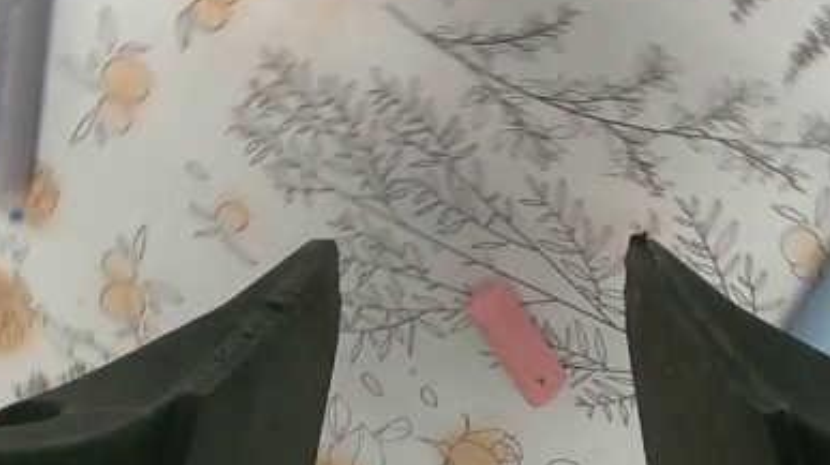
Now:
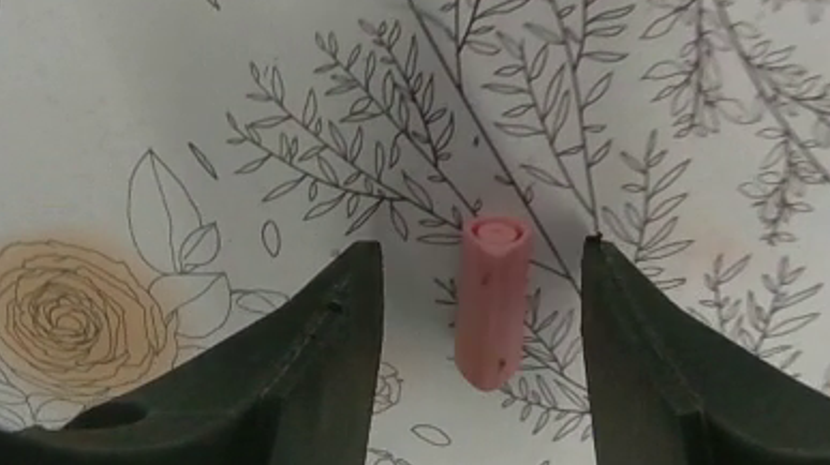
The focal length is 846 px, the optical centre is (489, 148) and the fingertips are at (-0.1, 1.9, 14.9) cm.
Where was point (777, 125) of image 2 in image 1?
[595, 122]
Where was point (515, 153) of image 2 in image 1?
[462, 241]
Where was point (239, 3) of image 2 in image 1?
[264, 255]
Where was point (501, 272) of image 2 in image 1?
[502, 319]
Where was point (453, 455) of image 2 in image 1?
out of view
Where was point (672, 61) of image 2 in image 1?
[502, 129]
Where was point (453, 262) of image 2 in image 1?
[479, 333]
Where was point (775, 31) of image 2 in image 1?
[543, 72]
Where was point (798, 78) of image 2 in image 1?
[581, 87]
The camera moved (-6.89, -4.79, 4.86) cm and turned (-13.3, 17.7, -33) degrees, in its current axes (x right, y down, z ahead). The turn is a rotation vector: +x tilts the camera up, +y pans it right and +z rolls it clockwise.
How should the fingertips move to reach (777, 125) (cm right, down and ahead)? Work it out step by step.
Match in image 1: (595, 122)
Lens distortion: small
Corrected for the turn = (595, 122) rotated by (13.3, -17.7, 33) degrees = (398, -81)
Shift in x = 398 - 777 = -379 px
Pixels from centre = 398 - 489 = -91 px
Depth = (focal length * move right - pixels from centre * move ahead) / shift = (846 * (-6.89) - (-91) * 4.86) / (-379) = (-5828.94 - (-442.26)) / (-379) = -5386.68 / (-379) = 14.2 cm
Right of the camera = (x - centre x) * depth / focal length = (777 - 489) * 14.2 / 846 = 4.8 cm
Down from the camera = (y - centre y) * depth / focal length = (125 - 148) * 14.2 / 846 = -0.4 cm
From the fingertips = (right, down, depth) - fingertips = (4.8, -0.4, 14.2) - (-0.1, 1.9, 14.9) = (4.9, -2.3, -0.7) cm
If I closed now, would that point be between the fingertips? no
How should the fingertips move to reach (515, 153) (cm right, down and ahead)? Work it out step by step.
Match in image 1: (462, 241)
Lens distortion: small
Corrected for the turn = (462, 241) rotated by (13.3, -17.7, 33) degrees = (209, -57)
Shift in x = 209 - 515 = -306 px
Pixels from centre = 209 - 489 = -280 px
Depth = (focal length * move right - pixels from centre * move ahead) / shift = (846 * (-6.89) - (-280) * 4.86) / (-306) = (-5828.94 - (-1360.8)) / (-306) = -4468.14 / (-306) = 14.6 cm
Right of the camera = (x - centre x) * depth / focal length = (515 - 489) * 14.6 / 846 = 0.4 cm
Down from the camera = (y - centre y) * depth / focal length = (153 - 148) * 14.6 / 846 = 0.1 cm
From the fingertips = (right, down, depth) - fingertips = (0.4, 0.1, 14.6) - (-0.1, 1.9, 14.9) = (0.5, -1.8, -0.3) cm
If I closed now, would that point be between the fingertips? maybe
